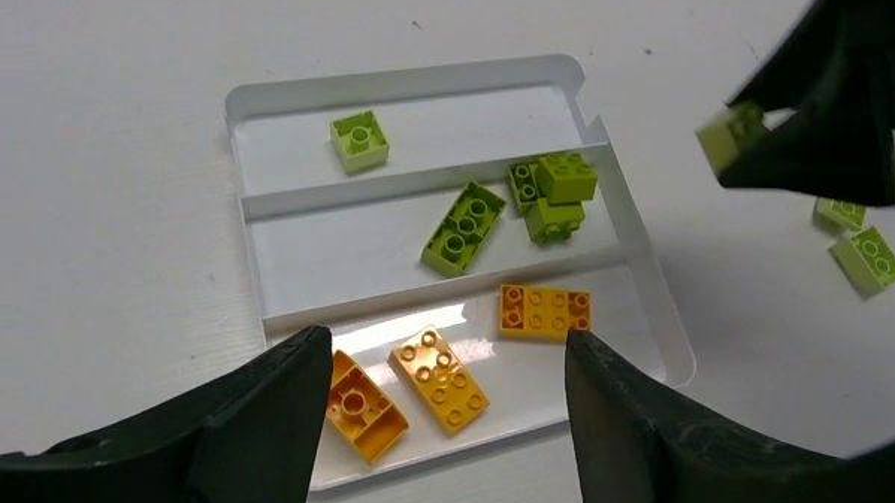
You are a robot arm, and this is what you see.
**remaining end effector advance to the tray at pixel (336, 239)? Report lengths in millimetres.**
Something like 190 mm.

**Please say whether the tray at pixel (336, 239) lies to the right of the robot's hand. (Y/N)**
N

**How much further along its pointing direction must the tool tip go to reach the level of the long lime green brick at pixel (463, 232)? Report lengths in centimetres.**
Approximately 19.4 cm.

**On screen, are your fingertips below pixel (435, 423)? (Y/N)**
N.

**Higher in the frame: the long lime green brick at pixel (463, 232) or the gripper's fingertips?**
In the frame, the long lime green brick at pixel (463, 232) appears higher than the gripper's fingertips.

